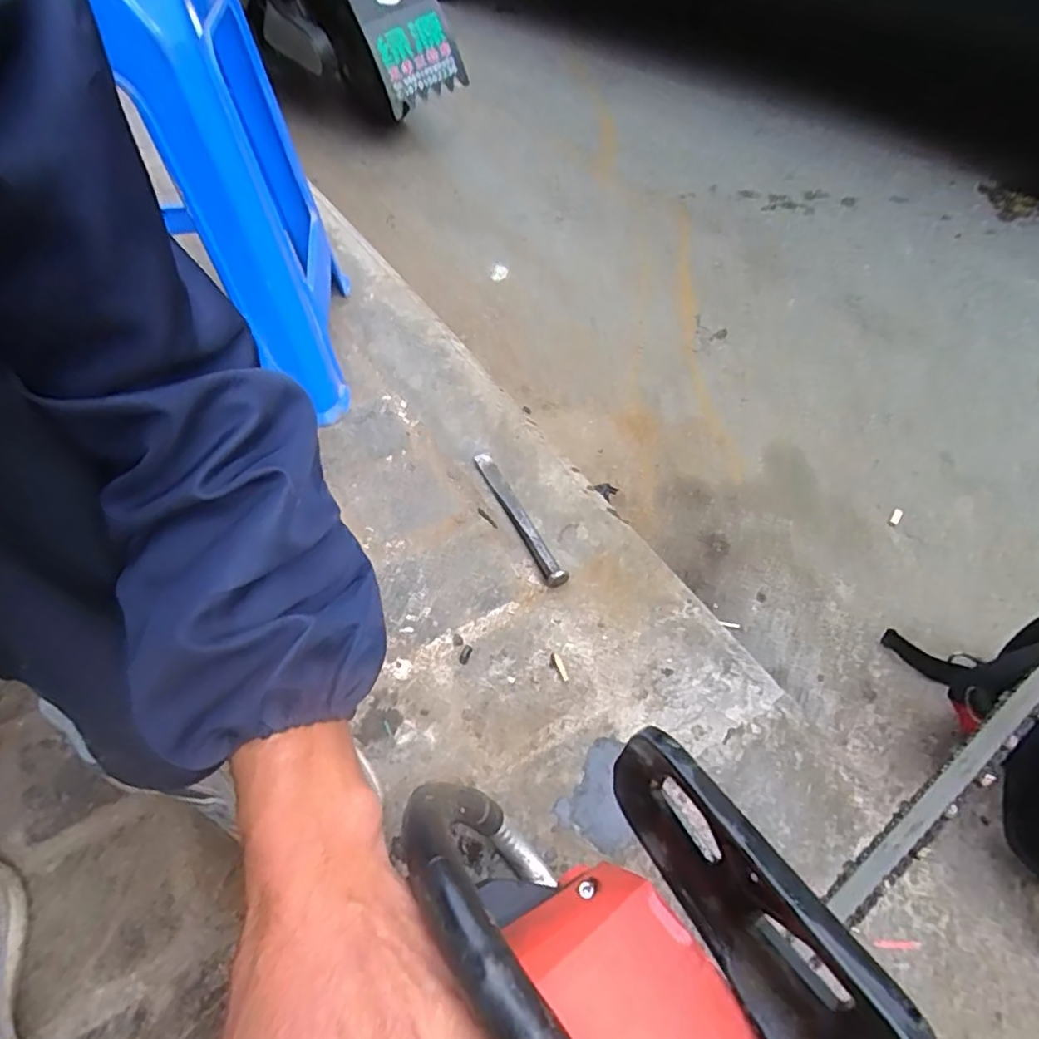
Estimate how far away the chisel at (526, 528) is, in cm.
67.1
